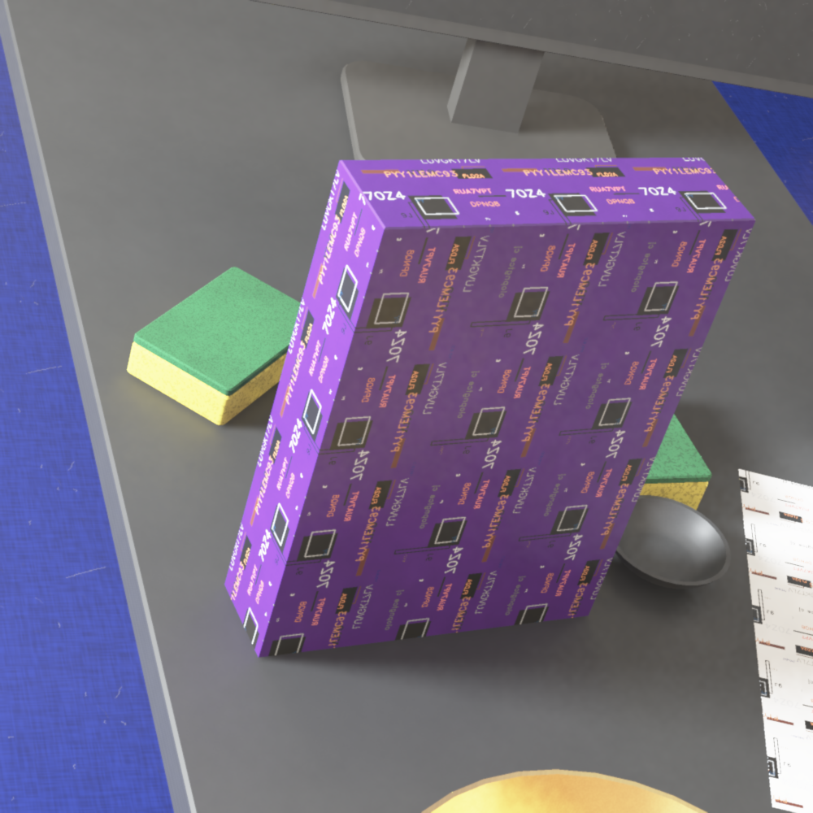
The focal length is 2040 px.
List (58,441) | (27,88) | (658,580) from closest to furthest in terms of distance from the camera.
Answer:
1. (658,580)
2. (27,88)
3. (58,441)

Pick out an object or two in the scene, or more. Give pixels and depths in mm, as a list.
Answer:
- box (476, 392): 1030 mm
- bowl (672, 545): 1261 mm

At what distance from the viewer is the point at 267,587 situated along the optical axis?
3.550 feet

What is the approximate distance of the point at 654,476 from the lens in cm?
126.3

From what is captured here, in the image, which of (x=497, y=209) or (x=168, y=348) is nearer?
(x=497, y=209)

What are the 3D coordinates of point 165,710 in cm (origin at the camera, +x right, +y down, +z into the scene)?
(-12.6, 15.8, 106.1)

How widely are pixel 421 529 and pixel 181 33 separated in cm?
67.4

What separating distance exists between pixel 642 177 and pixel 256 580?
297 millimetres

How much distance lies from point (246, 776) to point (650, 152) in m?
0.794

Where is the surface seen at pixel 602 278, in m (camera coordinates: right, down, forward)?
(0.097, -0.064, 1.011)

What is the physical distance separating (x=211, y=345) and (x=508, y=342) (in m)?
0.297

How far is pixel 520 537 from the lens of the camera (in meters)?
1.121

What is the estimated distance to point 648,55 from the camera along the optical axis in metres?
1.567

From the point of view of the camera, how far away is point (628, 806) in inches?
40.70

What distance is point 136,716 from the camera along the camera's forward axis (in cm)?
186.6

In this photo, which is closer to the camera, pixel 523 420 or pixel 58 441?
pixel 523 420

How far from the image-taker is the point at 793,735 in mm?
1159

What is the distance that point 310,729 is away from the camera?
42.10 inches
